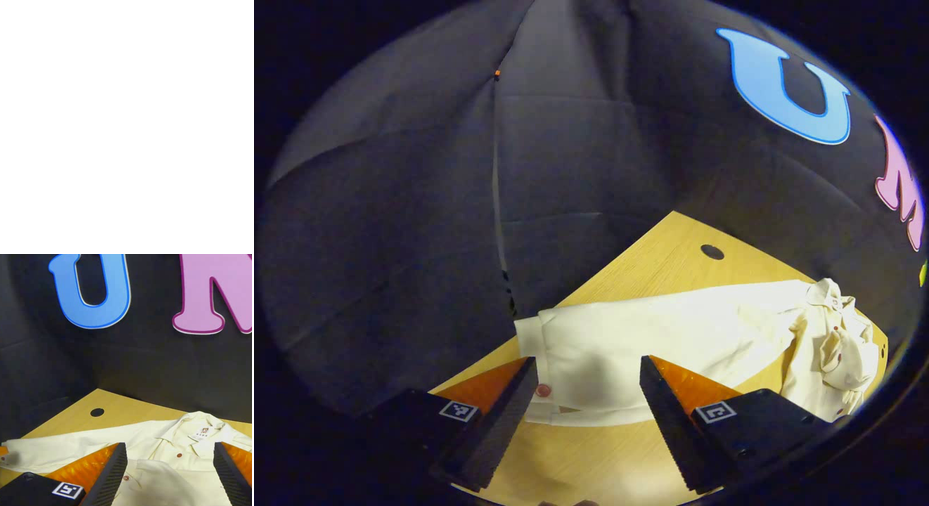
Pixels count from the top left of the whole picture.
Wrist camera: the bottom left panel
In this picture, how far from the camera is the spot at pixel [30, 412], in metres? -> 0.870 metres.
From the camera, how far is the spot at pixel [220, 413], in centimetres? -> 49.7 centimetres.
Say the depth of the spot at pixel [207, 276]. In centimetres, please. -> 27.4 centimetres.
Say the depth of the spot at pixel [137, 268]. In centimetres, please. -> 34.4 centimetres.
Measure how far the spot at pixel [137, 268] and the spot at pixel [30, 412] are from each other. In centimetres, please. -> 89.9 centimetres.
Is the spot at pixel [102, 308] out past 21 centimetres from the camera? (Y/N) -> Y.
